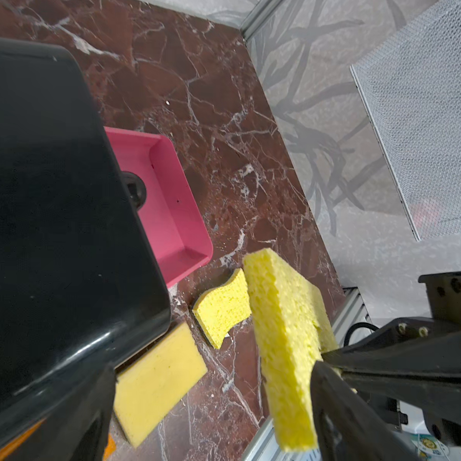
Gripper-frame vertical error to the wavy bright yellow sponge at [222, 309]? For the arm to point straight at the wavy bright yellow sponge at [222, 309], its up/down shift in the tool frame is 18.7 centimetres down.
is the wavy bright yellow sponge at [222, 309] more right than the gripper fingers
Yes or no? yes
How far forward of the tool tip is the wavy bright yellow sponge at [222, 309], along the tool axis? Measured along the approach axis, the fingertips are short of the wavy bright yellow sponge at [222, 309] by 23.2 centimetres.
